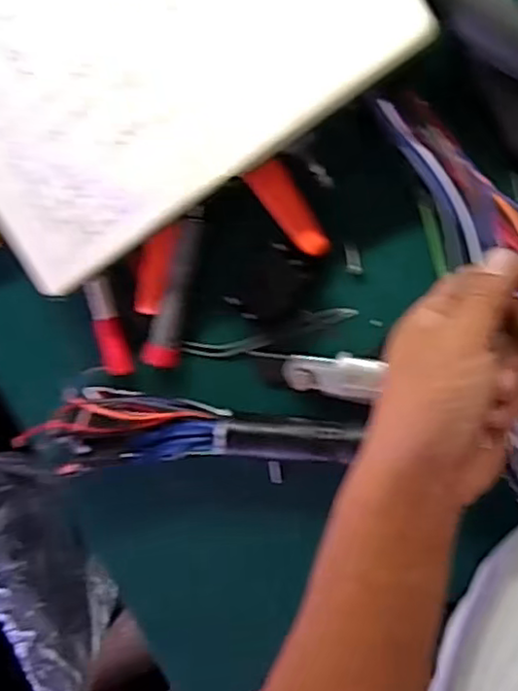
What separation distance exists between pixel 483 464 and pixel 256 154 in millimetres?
226

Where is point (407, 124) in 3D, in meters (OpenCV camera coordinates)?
(0.093, -0.131, 0.406)

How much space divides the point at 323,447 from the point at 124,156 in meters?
0.215

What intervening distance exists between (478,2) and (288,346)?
233mm

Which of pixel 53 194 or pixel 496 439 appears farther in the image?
pixel 53 194

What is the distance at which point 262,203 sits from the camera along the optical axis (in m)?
0.444

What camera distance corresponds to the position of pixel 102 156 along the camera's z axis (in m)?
0.440

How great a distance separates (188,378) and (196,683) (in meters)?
0.252

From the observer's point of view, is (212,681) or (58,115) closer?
(58,115)

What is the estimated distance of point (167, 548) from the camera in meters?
0.544

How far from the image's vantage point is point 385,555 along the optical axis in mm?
299

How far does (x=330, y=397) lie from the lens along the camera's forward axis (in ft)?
1.450

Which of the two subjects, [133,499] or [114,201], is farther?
[133,499]

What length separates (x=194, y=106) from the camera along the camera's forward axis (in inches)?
16.46

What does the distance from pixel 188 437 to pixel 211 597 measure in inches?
6.98

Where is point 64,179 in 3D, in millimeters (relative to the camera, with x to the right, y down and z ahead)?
(-112, -98, 451)

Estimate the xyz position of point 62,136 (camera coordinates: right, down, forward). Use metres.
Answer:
(-0.111, -0.122, 0.445)

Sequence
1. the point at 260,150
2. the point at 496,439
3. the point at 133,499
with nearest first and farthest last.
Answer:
the point at 496,439, the point at 260,150, the point at 133,499

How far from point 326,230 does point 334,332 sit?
0.067 meters

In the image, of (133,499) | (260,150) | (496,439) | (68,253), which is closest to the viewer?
(496,439)

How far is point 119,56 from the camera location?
0.428 metres

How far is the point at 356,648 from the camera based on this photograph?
294mm

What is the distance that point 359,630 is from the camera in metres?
0.295
